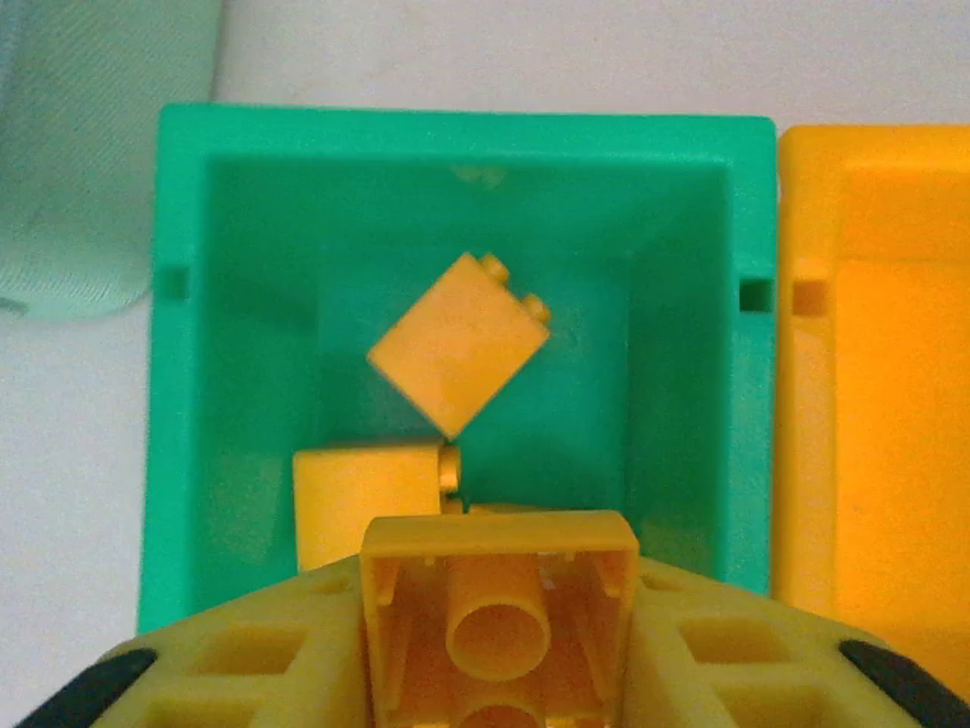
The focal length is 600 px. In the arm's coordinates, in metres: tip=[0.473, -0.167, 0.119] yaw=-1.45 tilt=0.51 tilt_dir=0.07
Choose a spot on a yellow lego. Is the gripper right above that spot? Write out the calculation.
Yellow lego: pixel (496, 615)
Going straight down, the gripper lands at: (495, 585)
Offset right in the picture ≈ 0.000 m
Offset up in the picture ≈ 0.000 m
Picture right, in the arm's axes = (cos(yaw), sin(yaw)) = (cos(-1.45), sin(-1.45)) = (0.121, -0.993)
Picture up, in the arm's axes = (-sin(yaw), cos(yaw)) = (0.993, 0.121)
Move = offset right · picture right + offset up · picture up = 0.000 · (0.121, -0.993) + 0.000 · (0.993, 0.121) = (0.000, 0.000) m
New position = tip + move = (0.473, -0.167) + (0.000, 0.000) = (0.473, -0.167) m
Length of the move = √(0.000² + 0.000²) = 0.000 m
Lined up (within 0.02 m)? 0.000 < 0.02, so yes
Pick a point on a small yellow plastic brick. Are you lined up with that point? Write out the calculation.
Small yellow plastic brick: pixel (466, 337)
Going straight down, the gripper lands at: (495, 585)
Offset right in the picture ≈ -0.006 m
Offset up in the picture ≈ 0.045 m
Picture right, in the arm's axes = (cos(yaw), sin(yaw)) = (cos(-1.45), sin(-1.45)) = (0.121, -0.993)
Picture up, in the arm's axes = (-sin(yaw), cos(yaw)) = (0.993, 0.121)
Move = offset right · picture right + offset up · picture up = -0.006 · (0.121, -0.993) + 0.045 · (0.993, 0.121) = (0.044, 0.011) m
New position = tip + move = (0.473, -0.167) + (0.044, 0.011) = (0.517, -0.156) m
Length of the move = √(0.044² + 0.011²) = 0.045 m
Lined up (within 0.02 m)? 0.045 ≥ 0.02, so no
